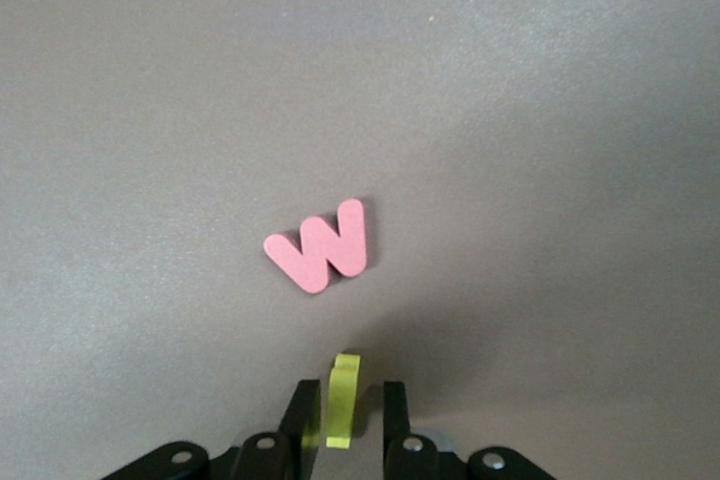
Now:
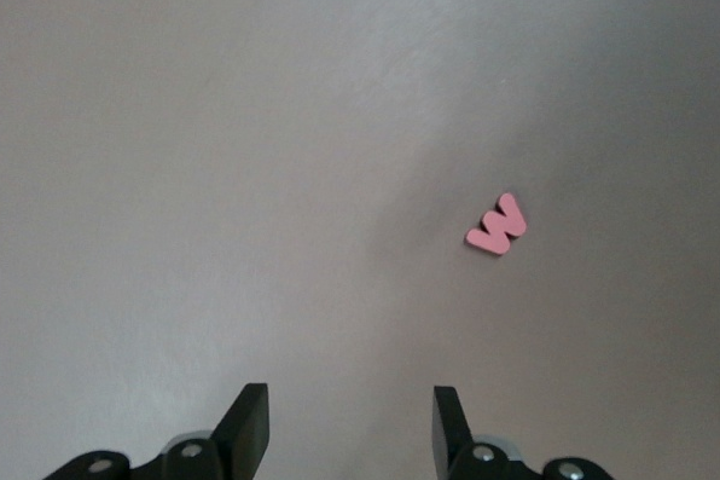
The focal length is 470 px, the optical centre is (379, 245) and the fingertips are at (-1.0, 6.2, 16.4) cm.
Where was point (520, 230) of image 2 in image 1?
[354, 267]
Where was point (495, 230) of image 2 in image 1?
[313, 251]
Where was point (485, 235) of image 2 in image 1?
[295, 252]
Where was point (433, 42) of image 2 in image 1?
out of view
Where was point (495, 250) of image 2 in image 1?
[302, 284]
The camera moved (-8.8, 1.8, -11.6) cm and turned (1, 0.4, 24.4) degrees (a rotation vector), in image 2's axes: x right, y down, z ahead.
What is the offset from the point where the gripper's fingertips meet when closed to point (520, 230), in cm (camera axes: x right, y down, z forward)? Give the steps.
Same point in image 1: (354, 267)
Lens distortion: small
Without the rotation = (354, 267) rotated by (-1, -0.4, -24.4) degrees = (364, 284)
Parallax in x = 364 - 520 = -156 px
Pixels from centre = 364 - 379 = -15 px
Depth = (focal length * move right - pixels from centre * move ahead) / parallax = (470 * (-8.8) - (-15) * (-11.6)) / (-156) = (-4136 - 174) / (-156) = -4310 / (-156) = 27.6 cm
Right of the camera = (x - centre x) * depth / focal length = (520 - 379) * 27.6 / 470 = 8.3 cm
Down from the camera = (y - centre y) * depth / focal length = (230 - 245) * 27.6 / 470 = -0.9 cm
Offset = (right, down, depth) - fingertips = (8.3, -0.9, 27.6) - (-1.0, 6.2, 16.4) = (9.3, -7.1, 11.2) cm
Between the fingers? no
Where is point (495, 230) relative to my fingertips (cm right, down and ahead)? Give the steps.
Same point in image 1: (313, 251)
Lens distortion: small
Without the rotation = (313, 251) rotated by (-1, -0.4, -24.4) degrees = (320, 286)
Parallax in x = 320 - 495 = -175 px
Pixels from centre = 320 - 379 = -59 px
Depth = (focal length * move right - pixels from centre * move ahead) / parallax = (470 * (-8.8) - (-59) * (-11.6)) / (-175) = (-4136 - 684.4) / (-175) = -4820.4 / (-175) = 27.5 cm
Right of the camera = (x - centre x) * depth / focal length = (495 - 379) * 27.5 / 470 = 6.8 cm
Down from the camera = (y - centre y) * depth / focal length = (230 - 245) * 27.5 / 470 = -0.9 cm
Offset = (right, down, depth) - fingertips = (6.8, -0.9, 27.5) - (-1.0, 6.2, 16.4) = (7.8, -7.1, 11.1) cm
Between the fingers? no
